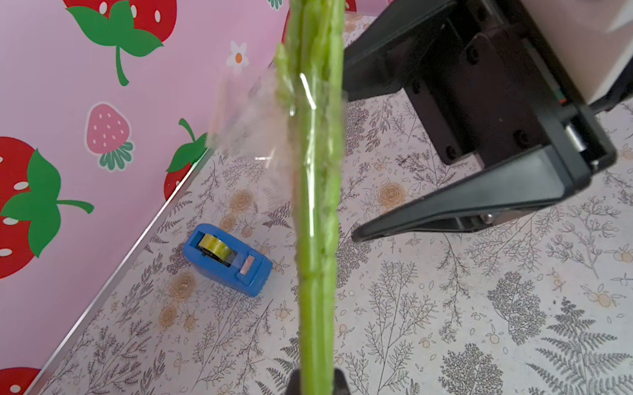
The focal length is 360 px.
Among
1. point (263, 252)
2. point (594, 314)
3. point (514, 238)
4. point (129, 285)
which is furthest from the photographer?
point (129, 285)

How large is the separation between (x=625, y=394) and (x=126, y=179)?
63.6 cm

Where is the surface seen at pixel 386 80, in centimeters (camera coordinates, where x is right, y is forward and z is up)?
(3.5, 17.7, 5.5)

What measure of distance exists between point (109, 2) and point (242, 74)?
26.3 centimetres

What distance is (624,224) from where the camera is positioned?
413 mm

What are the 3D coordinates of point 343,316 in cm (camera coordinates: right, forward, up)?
(3.2, 44.9, -13.5)

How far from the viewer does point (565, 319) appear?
38.4 centimetres

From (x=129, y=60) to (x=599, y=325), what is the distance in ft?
2.10

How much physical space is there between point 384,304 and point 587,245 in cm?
24.1

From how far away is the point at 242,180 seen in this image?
602 millimetres

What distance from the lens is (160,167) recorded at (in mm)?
586

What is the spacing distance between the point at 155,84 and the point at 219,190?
181 mm

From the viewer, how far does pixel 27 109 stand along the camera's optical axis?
41.2 centimetres

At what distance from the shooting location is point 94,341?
52.7cm

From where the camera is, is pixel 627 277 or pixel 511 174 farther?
pixel 627 277

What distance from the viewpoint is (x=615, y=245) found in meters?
0.41

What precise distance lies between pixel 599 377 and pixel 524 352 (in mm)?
65

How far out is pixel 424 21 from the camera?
15.2cm

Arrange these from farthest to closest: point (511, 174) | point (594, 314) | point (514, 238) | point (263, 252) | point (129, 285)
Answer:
point (129, 285) > point (263, 252) > point (514, 238) > point (594, 314) > point (511, 174)

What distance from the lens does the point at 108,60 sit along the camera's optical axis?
18.62 inches

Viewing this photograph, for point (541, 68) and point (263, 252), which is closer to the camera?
point (541, 68)

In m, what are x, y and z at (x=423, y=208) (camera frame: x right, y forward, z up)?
(0.042, 0.143, -0.004)

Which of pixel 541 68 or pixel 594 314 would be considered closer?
pixel 541 68
